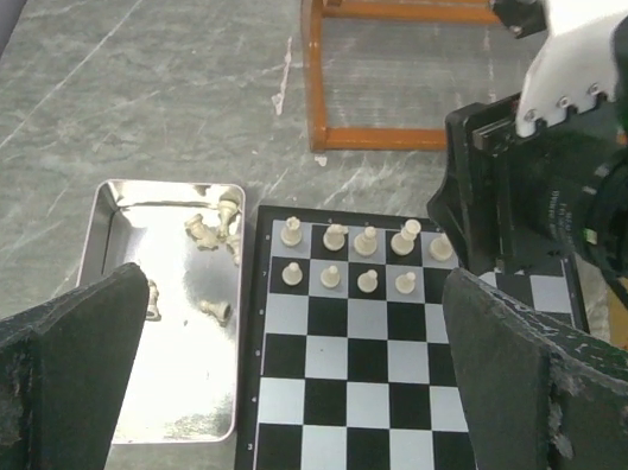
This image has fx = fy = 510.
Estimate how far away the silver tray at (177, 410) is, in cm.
38.1
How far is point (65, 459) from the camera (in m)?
0.101
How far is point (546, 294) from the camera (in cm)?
43.2
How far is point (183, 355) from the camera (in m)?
0.392
